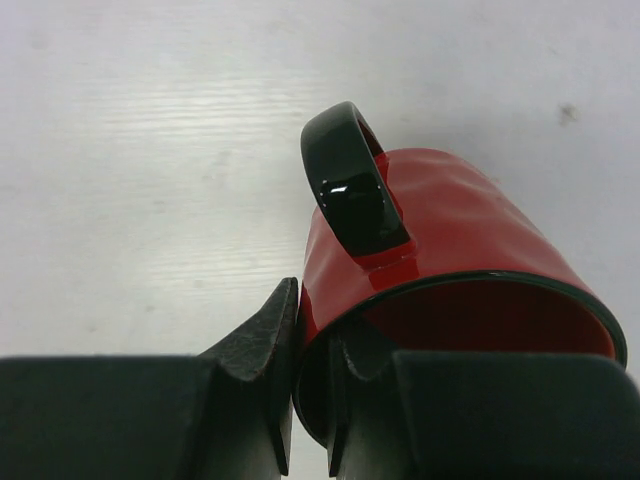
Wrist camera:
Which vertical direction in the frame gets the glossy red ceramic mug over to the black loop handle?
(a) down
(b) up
b
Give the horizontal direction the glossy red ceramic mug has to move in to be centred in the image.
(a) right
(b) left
b
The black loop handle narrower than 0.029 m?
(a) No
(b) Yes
b
